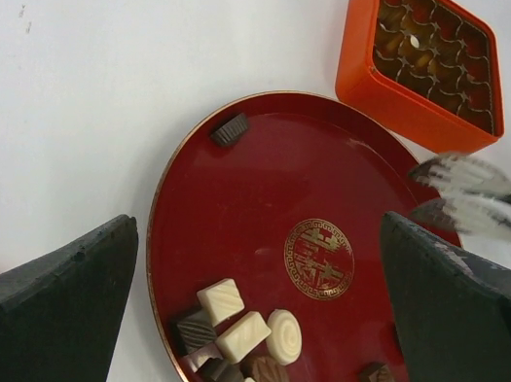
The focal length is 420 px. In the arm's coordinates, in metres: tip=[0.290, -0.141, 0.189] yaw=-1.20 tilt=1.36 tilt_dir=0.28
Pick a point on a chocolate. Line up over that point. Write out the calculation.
Chocolate: pixel (263, 367)
Where the gripper would land: (159, 295)
Offset right in the image: about 0.075 m
Offset up in the image: about -0.043 m
Image right, in the arm's axes = (cos(yaw), sin(yaw)) = (cos(-1.20), sin(-1.20)) = (0.362, -0.932)
Image up, in the arm's axes = (-sin(yaw), cos(yaw)) = (0.932, 0.362)
Move = offset right * image right + offset up * image up = 0.075 * (0.362, -0.932) + (-0.043) * (0.932, 0.362) = (-0.013, -0.085) m
Goal = tip + move = (0.290, -0.141) + (-0.013, -0.085) = (0.277, -0.226) m
Length of the move = sqrt((-0.013)^2 + (-0.085)^2) = 0.086 m
Lined up before moving (within 0.02 m)? 0.086 >= 0.02, so no
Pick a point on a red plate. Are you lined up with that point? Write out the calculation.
Red plate: pixel (272, 204)
Where the gripper would land: (159, 295)
Offset right in the image: about 0.089 m
Offset up in the image: about 0.083 m
Image right, in the arm's axes = (cos(yaw), sin(yaw)) = (cos(-1.20), sin(-1.20)) = (0.362, -0.932)
Image up, in the arm's axes = (-sin(yaw), cos(yaw)) = (0.932, 0.362)
Move = offset right * image right + offset up * image up = 0.089 * (0.362, -0.932) + 0.083 * (0.932, 0.362) = (0.110, -0.053) m
Goal = tip + move = (0.290, -0.141) + (0.110, -0.053) = (0.400, -0.194) m
Length of the move = sqrt(0.110^2 + (-0.053)^2) = 0.122 m
Lined up (within 0.02 m)? 0.122 >= 0.02, so no
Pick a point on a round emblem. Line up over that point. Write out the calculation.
Round emblem: pixel (317, 246)
Where the gripper would land: (159, 295)
Offset right in the image: about 0.132 m
Offset up in the image: about 0.053 m
Image right, in the arm's axes = (cos(yaw), sin(yaw)) = (cos(-1.20), sin(-1.20)) = (0.362, -0.932)
Image up, in the arm's axes = (-sin(yaw), cos(yaw)) = (0.932, 0.362)
Move = offset right * image right + offset up * image up = 0.132 * (0.362, -0.932) + 0.053 * (0.932, 0.362) = (0.097, -0.104) m
Goal = tip + move = (0.290, -0.141) + (0.097, -0.104) = (0.387, -0.245) m
Length of the move = sqrt(0.097^2 + (-0.104)^2) = 0.142 m
Lined up before moving (within 0.02 m)? 0.142 >= 0.02, so no
